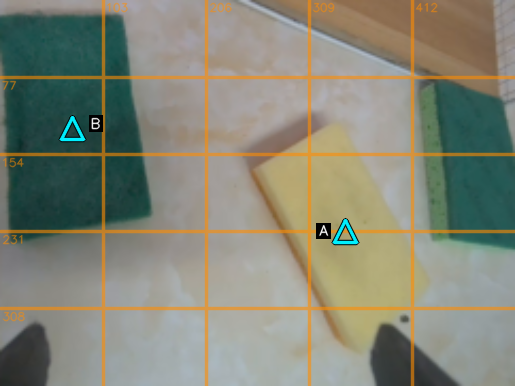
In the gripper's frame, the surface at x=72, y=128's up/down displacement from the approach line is 0.01 metres up.
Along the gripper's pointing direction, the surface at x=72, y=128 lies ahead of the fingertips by 0.11 metres.
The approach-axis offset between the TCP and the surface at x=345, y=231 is 0.11 metres.
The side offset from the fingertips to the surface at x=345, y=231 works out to 0.09 metres to the right.
